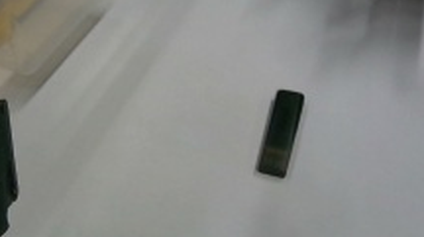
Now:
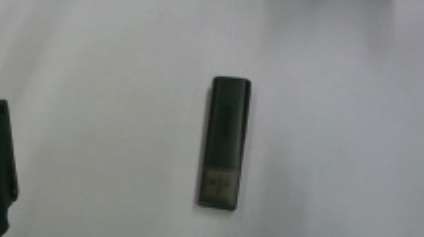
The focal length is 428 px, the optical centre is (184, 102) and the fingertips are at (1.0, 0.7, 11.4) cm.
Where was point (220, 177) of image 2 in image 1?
[276, 153]
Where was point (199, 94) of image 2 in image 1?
[264, 102]
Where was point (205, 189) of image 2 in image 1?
[264, 160]
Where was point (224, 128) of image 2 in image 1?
[282, 122]
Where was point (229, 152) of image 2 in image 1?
[284, 138]
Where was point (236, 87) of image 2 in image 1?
[293, 97]
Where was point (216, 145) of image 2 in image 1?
[275, 133]
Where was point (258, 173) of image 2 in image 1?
[303, 158]
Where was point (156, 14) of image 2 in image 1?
[236, 47]
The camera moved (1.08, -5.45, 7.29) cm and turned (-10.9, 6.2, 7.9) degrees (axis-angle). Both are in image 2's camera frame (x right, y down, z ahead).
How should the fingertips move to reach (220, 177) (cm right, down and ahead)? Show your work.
Match in image 1: (276, 153)
Lens distortion: small
With the camera's turn undone = (276, 153) rotated by (10.9, -6.2, -7.9) degrees = (229, 62)
Disparity in y = 62 - 177 = -115 px
Pixels from centre = 62 - 102 = -40 px
Depth = (focal length * move down - pixels from centre * move ahead) / disparity = (428 * (-5.45) - (-40) * 7.29) / (-115) = (-2332.6 - (-291.6)) / (-115) = -2041 / (-115) = 17.7 cm
Right of the camera = (x - centre x) * depth / focal length = (220 - 184) * 17.7 / 428 = 1.5 cm
Down from the camera = (y - centre y) * depth / focal length = (177 - 102) * 17.7 / 428 = 3.1 cm
From the fingertips = (right, down, depth) - fingertips = (1.5, 3.1, 17.7) - (1.0, 0.7, 11.4) = (0.5, 2.4, 6.3) cm
Would the fingertips close on that exact spot? no
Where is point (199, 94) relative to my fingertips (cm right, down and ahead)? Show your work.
Match in image 1: (264, 102)
Lens distortion: small
With the camera's turn undone = (264, 102) rotated by (10.9, -6.2, -7.9) degrees = (212, 12)
Disparity in y = 12 - 94 = -82 px
Pixels from centre = 12 - 102 = -90 px
Depth = (focal length * move down - pixels from centre * move ahead) / disparity = (428 * (-5.45) - (-90) * 7.29) / (-82) = (-2332.6 - (-656.1)) / (-82) = -1676.5 / (-82) = 20.4 cm
Right of the camera = (x - centre x) * depth / focal length = (199 - 184) * 20.4 / 428 = 0.7 cm
Down from the camera = (y - centre y) * depth / focal length = (94 - 102) * 20.4 / 428 = -0.4 cm
From the fingertips = (right, down, depth) - fingertips = (0.7, -0.4, 20.4) - (1.0, 0.7, 11.4) = (-0.3, -1.1, 9.0) cm
Would the fingertips close on that exact spot? no
